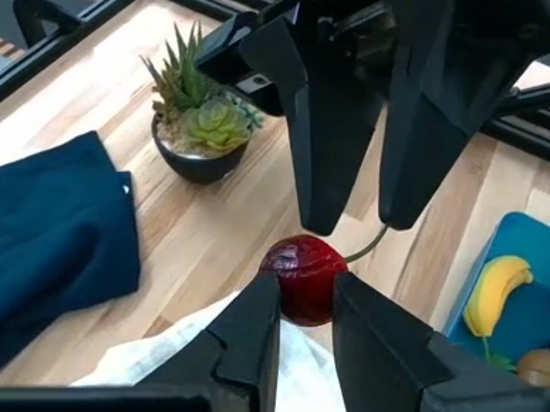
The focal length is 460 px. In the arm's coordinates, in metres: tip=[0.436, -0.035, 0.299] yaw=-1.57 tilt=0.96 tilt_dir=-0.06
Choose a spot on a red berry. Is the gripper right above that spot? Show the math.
Red berry: pixel (307, 272)
Spot straight below the gripper: (312, 296)
Error right in the image ≈ -0.002 m
Error up in the image ≈ 0.003 m
Image right, in the arm's axes = (cos(yaw), sin(yaw)) = (cos(-1.57), sin(-1.57)) = (0.001, -1.000)
Image up, in the arm's axes = (-sin(yaw), cos(yaw)) = (1.000, 0.001)
Move = error right × image right + error up × image up = -0.002 × (0.001, -1.000) + 0.003 × (1.000, 0.001) = (0.003, 0.002) m
Target = tip + move = (0.436, -0.035) + (0.003, 0.002) = (0.439, -0.033) m
Length of the move = √(0.003² + 0.002²) = 0.004 m
Lined up (within 0.02 m)? 0.004 < 0.02, so yes
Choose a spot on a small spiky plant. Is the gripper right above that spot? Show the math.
Small spiky plant: pixel (199, 112)
Spot straight below the gripper: (312, 296)
Error right in the image ≈ -0.064 m
Error up in the image ≈ 0.298 m
Image right, in the arm's axes = (cos(yaw), sin(yaw)) = (cos(-1.57), sin(-1.57)) = (0.001, -1.000)
Image up, in the arm's axes = (-sin(yaw), cos(yaw)) = (1.000, 0.001)
Move = error right × image right + error up × image up = -0.064 × (0.001, -1.000) + 0.298 × (1.000, 0.001) = (0.298, 0.064) m
Target = tip + move = (0.436, -0.035) + (0.298, 0.064) = (0.734, 0.029) m
Length of the move = √(0.298² + 0.064²) = 0.305 m
Lined up (within 0.02 m)? 0.305 ≥ 0.02, so no
